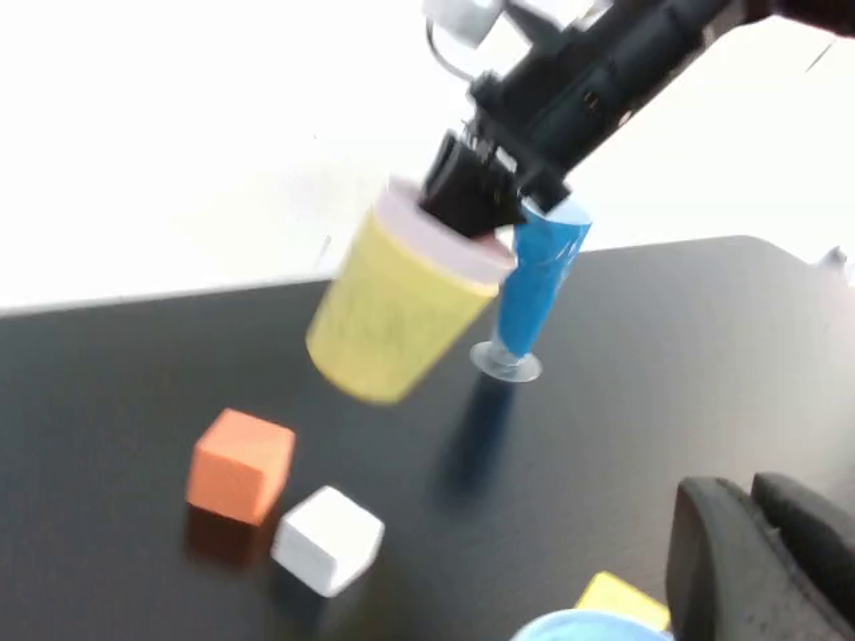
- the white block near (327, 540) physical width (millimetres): 47
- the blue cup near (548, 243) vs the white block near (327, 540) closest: white block
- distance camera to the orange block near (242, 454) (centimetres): 39.4
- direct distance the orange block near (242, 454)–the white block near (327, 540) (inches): 2.4
